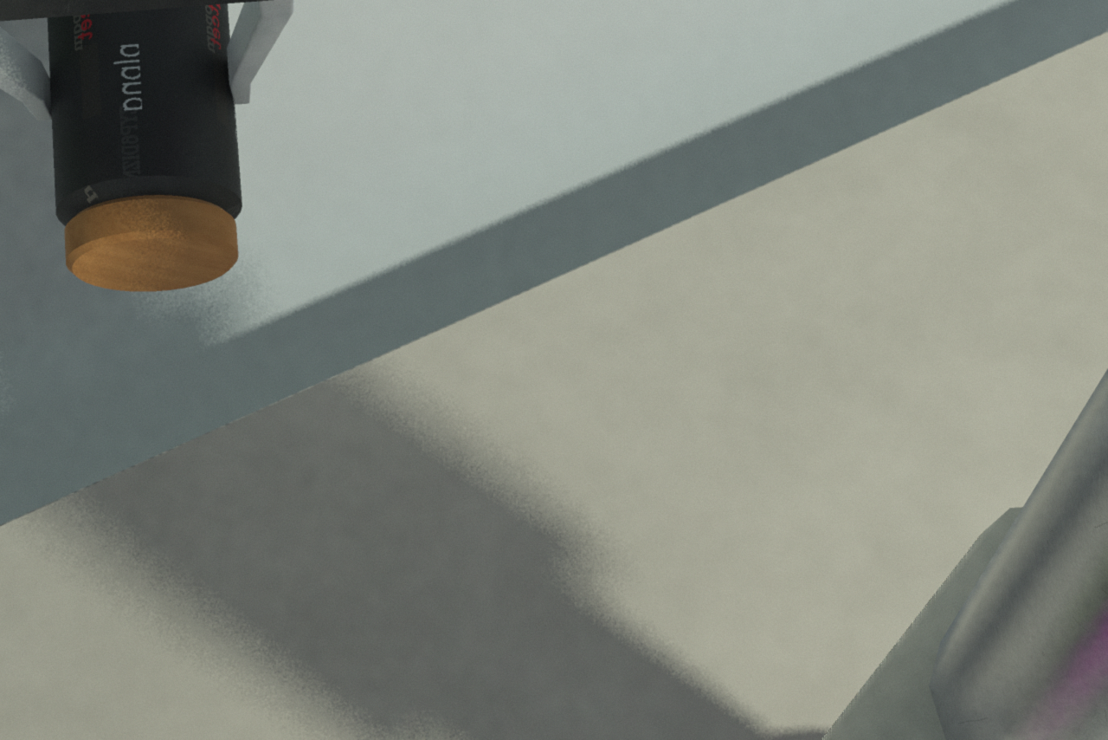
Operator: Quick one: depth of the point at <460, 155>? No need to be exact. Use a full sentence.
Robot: From the viewpoint of this photo, the point at <460, 155> is 936 mm away.
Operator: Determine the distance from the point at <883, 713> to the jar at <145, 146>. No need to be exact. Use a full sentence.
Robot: Going straight from the point at <883, 713> to the jar at <145, 146> covers 294 mm.
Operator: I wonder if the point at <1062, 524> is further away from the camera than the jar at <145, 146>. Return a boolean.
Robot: false
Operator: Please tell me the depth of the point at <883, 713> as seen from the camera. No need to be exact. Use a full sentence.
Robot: The distance between the lens and the point at <883, 713> is 537 mm.
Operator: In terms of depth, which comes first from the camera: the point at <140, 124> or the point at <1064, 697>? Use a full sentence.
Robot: In the comparison between the point at <140, 124> and the point at <1064, 697>, the closer to the camera is the point at <1064, 697>.
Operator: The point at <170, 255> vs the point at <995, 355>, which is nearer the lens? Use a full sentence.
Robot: Out of the point at <170, 255> and the point at <995, 355>, closest to the camera is the point at <170, 255>.
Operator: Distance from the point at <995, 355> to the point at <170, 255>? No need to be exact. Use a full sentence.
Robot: distance from the point at <170, 255> to the point at <995, 355> is roughly 416 mm
